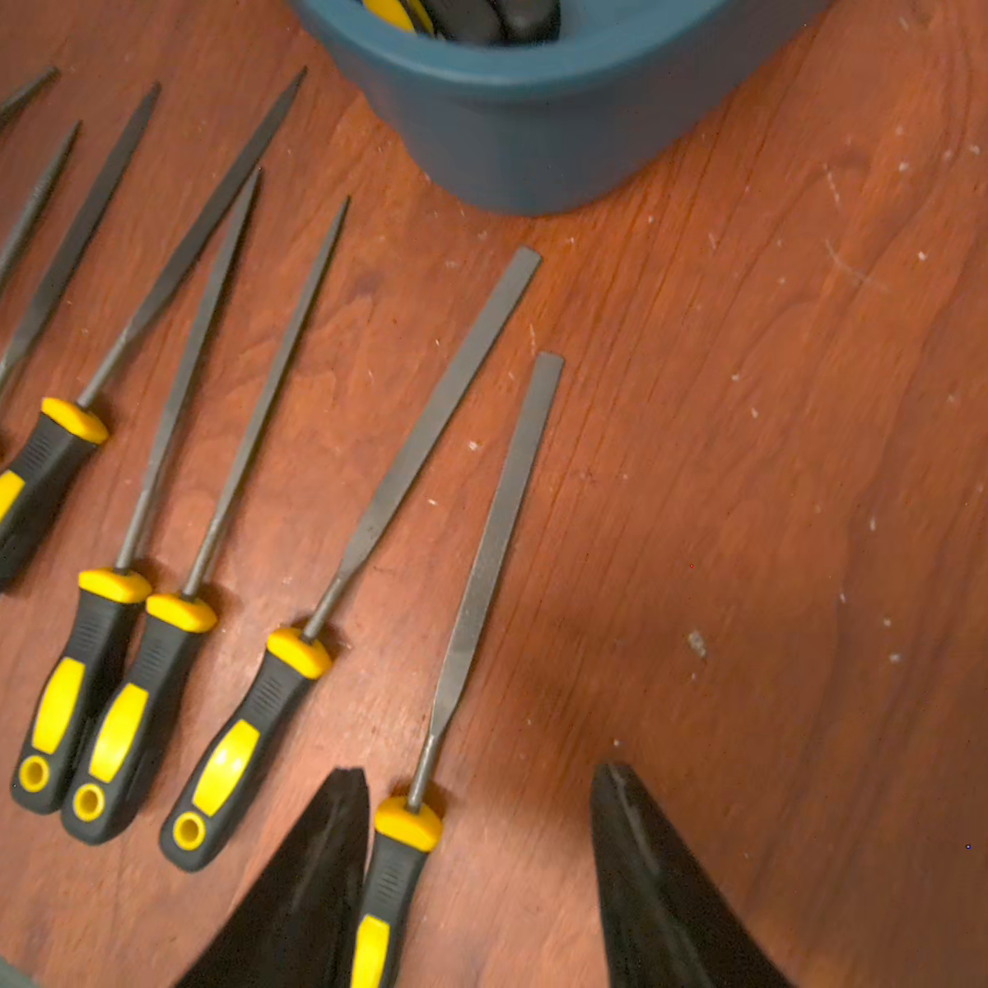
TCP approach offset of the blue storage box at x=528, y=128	6.3cm
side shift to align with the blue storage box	0.6cm to the right
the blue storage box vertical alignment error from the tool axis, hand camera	9.8cm up
